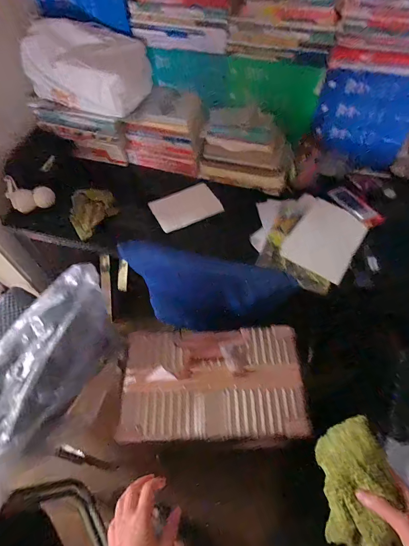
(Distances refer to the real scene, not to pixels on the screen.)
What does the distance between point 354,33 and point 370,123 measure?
26.6cm

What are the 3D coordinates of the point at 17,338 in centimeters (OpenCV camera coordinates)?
(-38.5, 13.5, 65.3)

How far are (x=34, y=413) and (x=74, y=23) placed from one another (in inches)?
41.03

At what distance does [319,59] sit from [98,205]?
774 mm

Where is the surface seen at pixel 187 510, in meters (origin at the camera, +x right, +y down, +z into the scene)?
(-0.060, 0.810, 1.082)

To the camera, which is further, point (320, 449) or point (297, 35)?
point (297, 35)

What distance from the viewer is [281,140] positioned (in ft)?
3.371

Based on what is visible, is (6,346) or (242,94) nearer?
(6,346)

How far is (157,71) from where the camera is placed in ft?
3.337

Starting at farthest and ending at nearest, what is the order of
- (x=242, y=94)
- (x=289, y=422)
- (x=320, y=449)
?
1. (x=242, y=94)
2. (x=289, y=422)
3. (x=320, y=449)

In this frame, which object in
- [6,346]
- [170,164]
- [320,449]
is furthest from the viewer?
[170,164]

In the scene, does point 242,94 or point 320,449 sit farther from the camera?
point 242,94

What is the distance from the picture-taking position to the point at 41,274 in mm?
1248

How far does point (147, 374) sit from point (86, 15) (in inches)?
40.63

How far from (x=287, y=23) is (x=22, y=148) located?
2.840ft

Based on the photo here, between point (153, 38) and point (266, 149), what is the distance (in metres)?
0.477

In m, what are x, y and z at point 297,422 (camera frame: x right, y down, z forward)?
(0.215, 0.346, 0.733)

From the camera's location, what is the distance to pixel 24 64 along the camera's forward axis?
35.82 inches

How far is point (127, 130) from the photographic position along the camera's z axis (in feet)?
3.586

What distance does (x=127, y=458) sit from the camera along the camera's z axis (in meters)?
1.428

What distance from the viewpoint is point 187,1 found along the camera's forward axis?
88.7 cm

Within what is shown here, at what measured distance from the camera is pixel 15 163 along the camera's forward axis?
39.40 inches

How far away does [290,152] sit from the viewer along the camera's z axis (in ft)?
3.384
